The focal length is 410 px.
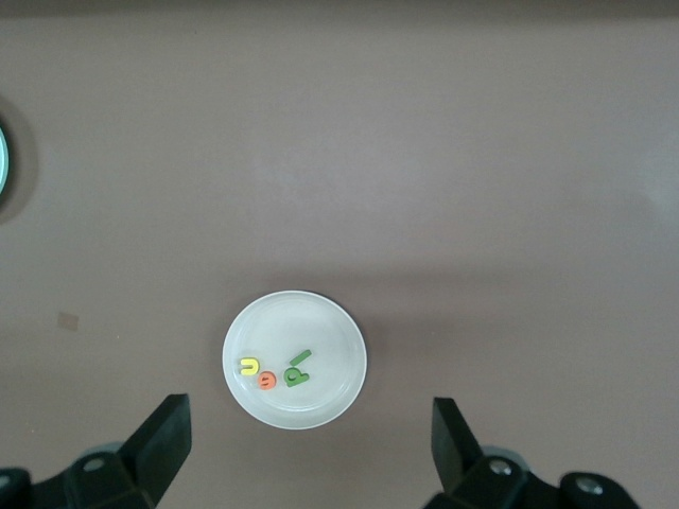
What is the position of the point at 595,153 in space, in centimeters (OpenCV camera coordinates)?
(34.1, -13.9, 54.8)

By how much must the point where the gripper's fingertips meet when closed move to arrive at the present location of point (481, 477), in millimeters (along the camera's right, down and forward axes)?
(45, -5, -63)

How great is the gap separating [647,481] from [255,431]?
56.9 cm

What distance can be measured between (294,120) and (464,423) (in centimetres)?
50.0

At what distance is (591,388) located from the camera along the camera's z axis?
0.576m

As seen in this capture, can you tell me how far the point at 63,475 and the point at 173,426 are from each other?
0.117 ft

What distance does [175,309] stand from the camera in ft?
1.923

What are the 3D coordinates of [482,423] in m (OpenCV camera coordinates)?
(0.201, 0.240, 0.585)

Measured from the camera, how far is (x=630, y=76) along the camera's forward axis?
0.537 m

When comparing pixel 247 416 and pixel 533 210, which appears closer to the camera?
pixel 533 210

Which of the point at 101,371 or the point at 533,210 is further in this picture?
the point at 101,371

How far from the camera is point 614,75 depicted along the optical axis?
53.8 centimetres

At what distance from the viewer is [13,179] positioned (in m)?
0.576

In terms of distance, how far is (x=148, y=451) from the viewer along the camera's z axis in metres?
0.116

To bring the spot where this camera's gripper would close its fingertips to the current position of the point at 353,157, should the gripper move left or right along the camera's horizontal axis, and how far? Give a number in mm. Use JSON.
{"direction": "right", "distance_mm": 27}

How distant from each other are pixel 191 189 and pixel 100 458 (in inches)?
19.91

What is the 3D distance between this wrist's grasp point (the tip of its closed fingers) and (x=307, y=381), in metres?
0.439

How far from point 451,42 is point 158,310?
21.52 inches

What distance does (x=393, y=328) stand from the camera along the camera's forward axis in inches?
22.76

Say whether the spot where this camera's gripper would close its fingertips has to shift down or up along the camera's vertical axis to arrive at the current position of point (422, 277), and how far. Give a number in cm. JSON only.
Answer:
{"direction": "up", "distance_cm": 3.0}

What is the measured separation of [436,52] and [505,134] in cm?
14.2

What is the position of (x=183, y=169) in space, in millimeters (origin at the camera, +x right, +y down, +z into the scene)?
(-220, -121, 567)

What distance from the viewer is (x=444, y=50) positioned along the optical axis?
1.776 feet

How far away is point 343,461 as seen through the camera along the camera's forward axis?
0.598m
